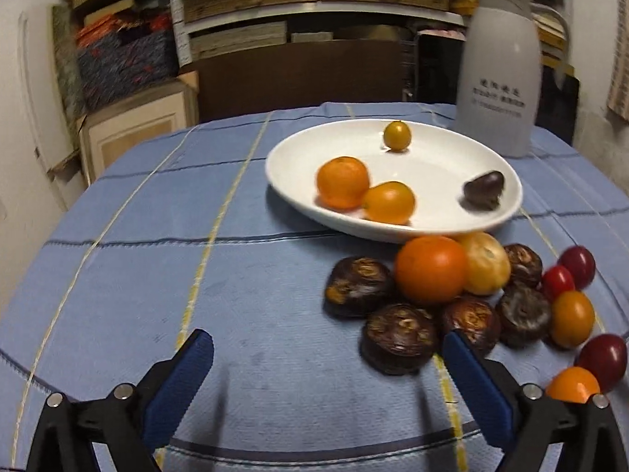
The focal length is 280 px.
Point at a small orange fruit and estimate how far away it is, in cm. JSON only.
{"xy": [343, 180], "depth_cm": 21.5}
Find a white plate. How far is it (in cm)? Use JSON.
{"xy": [440, 159], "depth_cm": 31.9}
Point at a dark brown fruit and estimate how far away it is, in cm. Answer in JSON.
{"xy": [399, 342], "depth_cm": 13.3}
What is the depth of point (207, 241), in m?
0.230
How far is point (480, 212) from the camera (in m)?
0.231
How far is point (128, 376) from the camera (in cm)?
13.8
